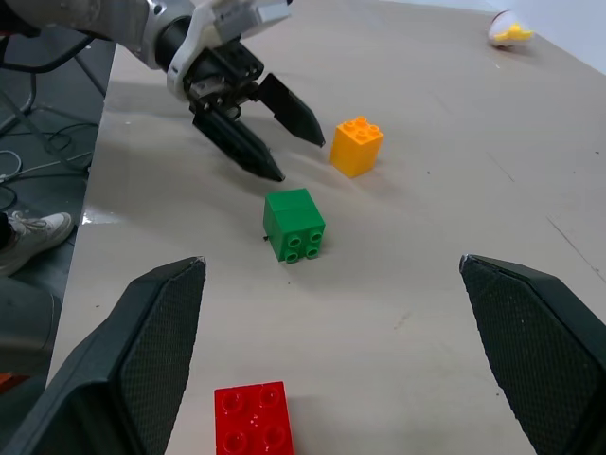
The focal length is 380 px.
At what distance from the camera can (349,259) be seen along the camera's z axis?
254 millimetres

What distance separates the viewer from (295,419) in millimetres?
178

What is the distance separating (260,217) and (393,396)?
0.473 ft

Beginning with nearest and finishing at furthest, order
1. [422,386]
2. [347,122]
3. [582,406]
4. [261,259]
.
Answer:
[582,406] → [422,386] → [261,259] → [347,122]

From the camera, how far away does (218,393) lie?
0.15 metres

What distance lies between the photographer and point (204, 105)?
0.26 meters

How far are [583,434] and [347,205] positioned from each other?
0.778ft

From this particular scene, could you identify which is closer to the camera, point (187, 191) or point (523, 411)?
point (523, 411)

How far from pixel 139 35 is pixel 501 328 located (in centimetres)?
29.5

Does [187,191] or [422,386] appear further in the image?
[187,191]

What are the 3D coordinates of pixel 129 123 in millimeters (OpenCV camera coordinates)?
(-151, -91, 329)

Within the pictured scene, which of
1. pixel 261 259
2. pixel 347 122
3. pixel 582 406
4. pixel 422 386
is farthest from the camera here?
pixel 347 122

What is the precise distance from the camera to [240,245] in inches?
9.84

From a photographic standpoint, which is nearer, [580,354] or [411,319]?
[580,354]

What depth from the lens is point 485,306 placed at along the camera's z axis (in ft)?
0.29

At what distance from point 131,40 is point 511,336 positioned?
0.990 ft

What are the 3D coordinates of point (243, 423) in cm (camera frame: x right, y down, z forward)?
(-2.1, 7.5, 14.2)

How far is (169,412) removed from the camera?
0.07 metres

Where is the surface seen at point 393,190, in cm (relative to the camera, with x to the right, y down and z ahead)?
(7.8, -3.1, 31.6)

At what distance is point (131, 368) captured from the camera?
6.0 cm

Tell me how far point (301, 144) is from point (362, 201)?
0.282 ft

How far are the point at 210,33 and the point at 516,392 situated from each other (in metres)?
0.25

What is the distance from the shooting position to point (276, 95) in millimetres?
310
